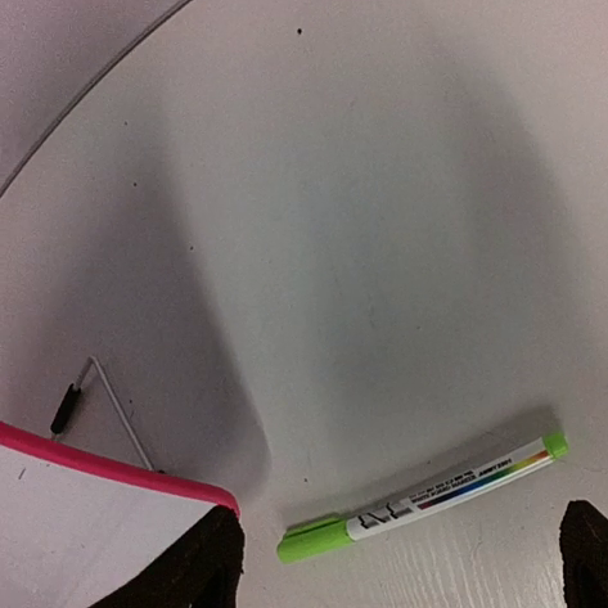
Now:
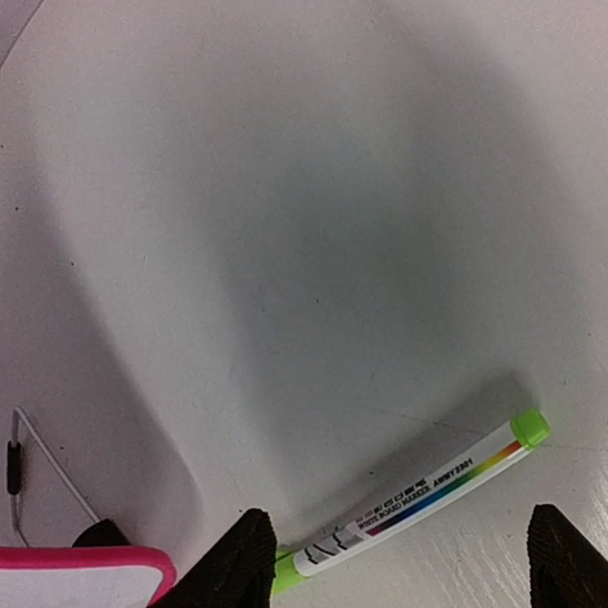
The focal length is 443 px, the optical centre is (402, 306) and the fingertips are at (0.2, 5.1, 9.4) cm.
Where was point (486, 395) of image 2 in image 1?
[527, 417]
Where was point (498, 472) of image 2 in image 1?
[527, 473]
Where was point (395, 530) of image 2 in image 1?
[440, 507]
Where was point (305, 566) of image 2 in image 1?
[356, 529]
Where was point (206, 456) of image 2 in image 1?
[286, 432]
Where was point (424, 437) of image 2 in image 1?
[475, 441]
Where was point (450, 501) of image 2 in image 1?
[487, 490]
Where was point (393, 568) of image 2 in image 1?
[425, 544]
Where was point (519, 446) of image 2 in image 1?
[547, 455]
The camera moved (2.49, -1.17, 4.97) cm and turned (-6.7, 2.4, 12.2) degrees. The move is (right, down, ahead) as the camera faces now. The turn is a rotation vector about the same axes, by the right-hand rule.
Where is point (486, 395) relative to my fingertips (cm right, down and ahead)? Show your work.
In image 1: (527, 417)
Lens distortion: small
With the camera's turn undone = (527, 417) rotated by (6.7, -2.4, -12.2) degrees = (520, 337)
Parallax in y = 337 - 395 = -58 px
Pixels from centre = 337 - 306 = 31 px
Depth = (focal length × move down - pixels from centre × move ahead) / parallax = (443 × (-1.17) - 31 × 4.97) / (-58) = (-518.31 - 154.07) / (-58) = -672.38 / (-58) = 11.6 cm
Right of the camera = (x - centre x) × depth / focal length = (486 - 402) × 11.6 / 443 = 2.2 cm
Down from the camera = (y - centre y) × depth / focal length = (395 - 306) × 11.6 / 443 = 2.3 cm
Offset = (right, down, depth) - fingertips = (2.2, 2.3, 11.6) - (0.2, 5.1, 9.4) = (2.0, -2.8, 2.2) cm
Between the fingers? no
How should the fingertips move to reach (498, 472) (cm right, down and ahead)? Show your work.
In image 1: (527, 473)
Lens distortion: noticeable, but triangulation still works here
With the camera's turn undone = (527, 473) rotated by (6.7, -2.4, -12.2) degrees = (529, 388)
Parallax in y = 388 - 472 = -84 px
Pixels from centre = 388 - 306 = 82 px
Depth = (focal length × move down - pixels from centre × move ahead) / parallax = (443 × (-1.17) - 82 × 4.97) / (-84) = (-518.31 - 407.54) / (-84) = -925.85 / (-84) = 11.0 cm
Right of the camera ≈ 2.5 cm
Down from the camera ≈ 4.4 cm
Offset = (right, down, depth) - fingertips = (2.5, 4.4, 11.0) - (0.2, 5.1, 9.4) = (2.3, -0.7, 1.6) cm
Between the fingers? no
